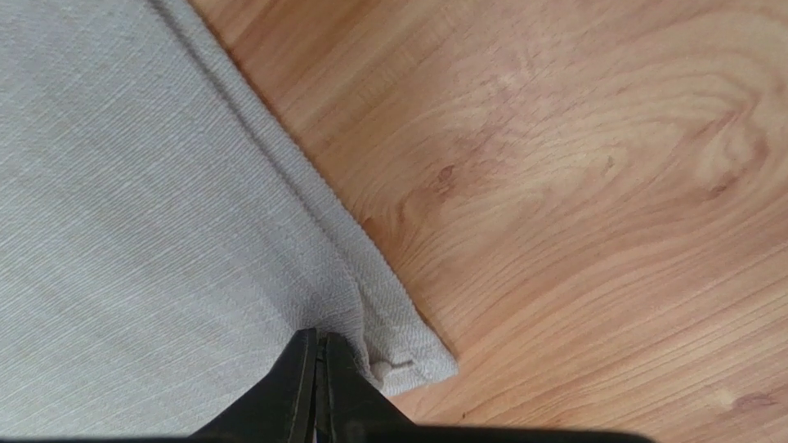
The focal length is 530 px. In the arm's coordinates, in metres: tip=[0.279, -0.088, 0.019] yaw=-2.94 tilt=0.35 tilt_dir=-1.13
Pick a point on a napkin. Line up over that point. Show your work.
Napkin: at (45, 200)
Spot straight below the gripper: (315, 327)
Error right in the image ~ -0.073 m
Error up in the image ~ 0.039 m
Image right, in the arm's axes = (cos(yaw), sin(yaw)) = (cos(-2.94), sin(-2.94)) = (-0.980, -0.200)
Image up, in the arm's axes = (-sin(yaw), cos(yaw)) = (0.200, -0.980)
Move = error right * image right + error up * image up = -0.073 * (-0.980, -0.200) + 0.039 * (0.200, -0.980) = (0.079, -0.024) m
Target = tip + move = (0.279, -0.088) + (0.079, -0.024) = (0.358, -0.112) m
Length of the move = sqrt(0.079**2 + (-0.024)**2) = 0.083 m
Lined up before the move (within 0.02 m)? 0.083 >= 0.02, so no
